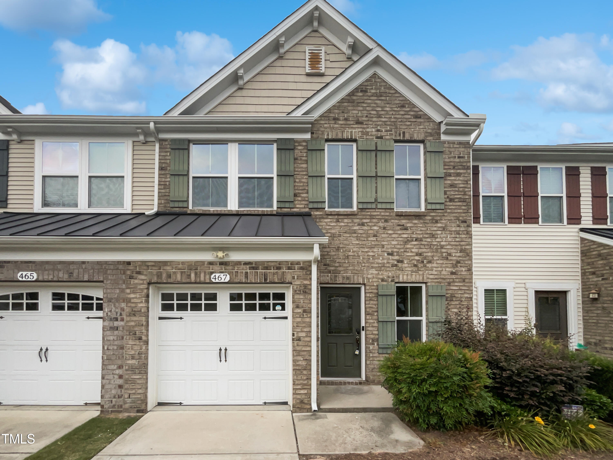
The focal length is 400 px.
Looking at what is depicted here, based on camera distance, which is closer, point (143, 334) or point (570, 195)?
point (143, 334)

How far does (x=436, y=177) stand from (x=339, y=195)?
2382 millimetres

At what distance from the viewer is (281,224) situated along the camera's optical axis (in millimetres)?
8586

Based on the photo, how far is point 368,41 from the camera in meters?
11.0

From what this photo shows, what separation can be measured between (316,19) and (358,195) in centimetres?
537

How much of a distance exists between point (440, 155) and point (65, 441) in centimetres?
929

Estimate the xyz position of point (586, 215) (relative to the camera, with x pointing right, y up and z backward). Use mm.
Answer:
(7369, 384, -10602)

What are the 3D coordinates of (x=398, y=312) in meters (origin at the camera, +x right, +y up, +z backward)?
(2.15, -1.94, -9.48)

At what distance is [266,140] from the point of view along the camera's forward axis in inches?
386

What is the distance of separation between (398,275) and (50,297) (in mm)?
7344

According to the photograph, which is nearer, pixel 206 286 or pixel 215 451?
pixel 215 451

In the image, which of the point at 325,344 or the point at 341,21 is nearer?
the point at 325,344

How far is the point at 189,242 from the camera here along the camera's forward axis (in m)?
7.53

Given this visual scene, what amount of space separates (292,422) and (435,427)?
7.85ft

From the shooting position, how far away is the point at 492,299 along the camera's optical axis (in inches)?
402

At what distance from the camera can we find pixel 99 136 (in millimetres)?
9953

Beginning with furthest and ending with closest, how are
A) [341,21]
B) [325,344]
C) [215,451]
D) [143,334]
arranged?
[341,21] → [325,344] → [143,334] → [215,451]

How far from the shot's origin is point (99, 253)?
25.2 ft

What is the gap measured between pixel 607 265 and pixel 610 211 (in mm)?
2008

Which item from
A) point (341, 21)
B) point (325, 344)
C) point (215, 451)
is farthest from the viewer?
point (341, 21)

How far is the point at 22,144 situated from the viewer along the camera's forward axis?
391 inches

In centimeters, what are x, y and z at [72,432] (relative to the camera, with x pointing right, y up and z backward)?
(-379, -328, -655)

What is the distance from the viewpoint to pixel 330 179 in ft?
32.0
